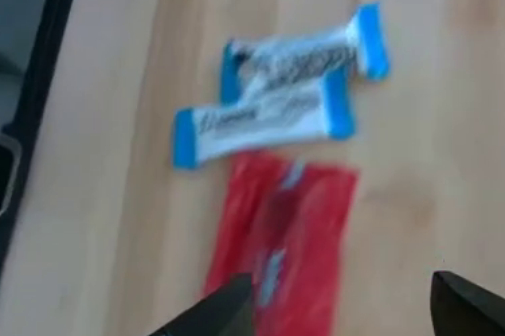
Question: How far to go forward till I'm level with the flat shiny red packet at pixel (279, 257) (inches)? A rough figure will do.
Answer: Approximately 3 in.

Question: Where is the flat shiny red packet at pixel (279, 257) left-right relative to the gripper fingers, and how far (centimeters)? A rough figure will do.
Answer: About 3 cm to the left, I think.

